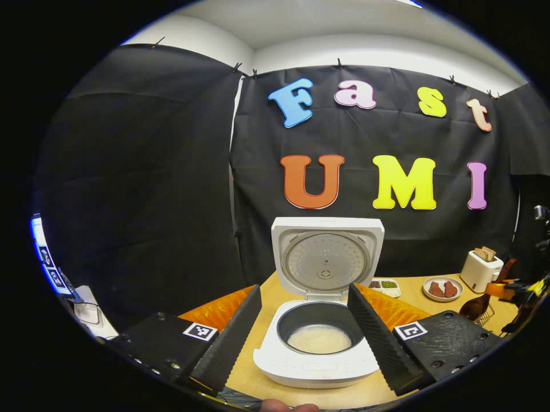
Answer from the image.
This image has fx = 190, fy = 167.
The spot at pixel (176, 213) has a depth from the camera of 737 mm.
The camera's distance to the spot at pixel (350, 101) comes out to 754 mm.
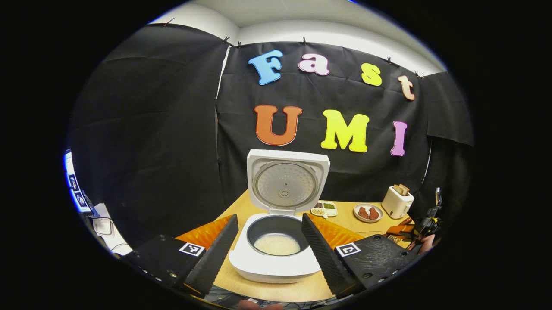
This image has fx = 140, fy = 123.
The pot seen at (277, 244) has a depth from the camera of 371 mm.
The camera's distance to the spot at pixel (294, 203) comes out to 431 mm.
